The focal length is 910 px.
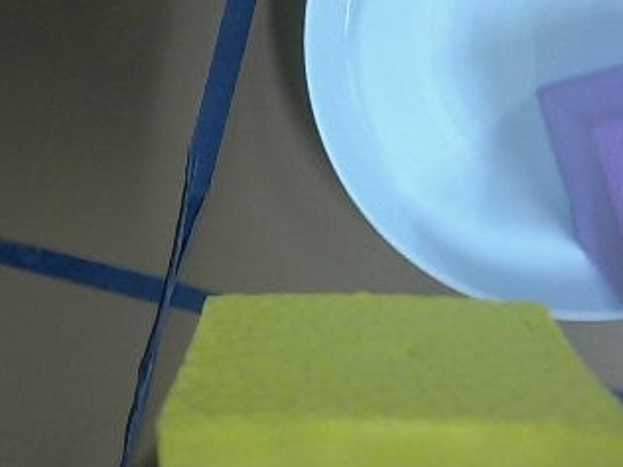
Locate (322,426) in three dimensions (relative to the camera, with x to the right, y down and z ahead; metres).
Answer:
(0.001, 0.024, 0.117)

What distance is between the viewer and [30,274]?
33.1 centimetres

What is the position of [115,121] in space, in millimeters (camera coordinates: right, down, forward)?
(-68, -39, 314)

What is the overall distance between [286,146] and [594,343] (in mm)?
131

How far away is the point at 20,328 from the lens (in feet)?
1.10

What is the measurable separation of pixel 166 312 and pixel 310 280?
2.10 inches

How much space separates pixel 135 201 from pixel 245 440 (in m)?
0.21

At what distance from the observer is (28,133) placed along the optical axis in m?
0.32

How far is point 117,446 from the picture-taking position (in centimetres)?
34.9

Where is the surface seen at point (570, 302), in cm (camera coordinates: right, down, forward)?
(8.8, 2.3, 31.4)

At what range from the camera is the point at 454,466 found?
11.8 cm

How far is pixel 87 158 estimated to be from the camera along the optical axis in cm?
31.8

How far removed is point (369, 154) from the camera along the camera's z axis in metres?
0.31

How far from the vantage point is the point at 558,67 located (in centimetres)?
30.0

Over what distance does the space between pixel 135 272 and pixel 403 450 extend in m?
0.22

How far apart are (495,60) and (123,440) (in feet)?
0.64

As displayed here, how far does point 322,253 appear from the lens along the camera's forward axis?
32.5cm

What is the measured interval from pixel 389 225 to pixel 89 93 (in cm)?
11.2
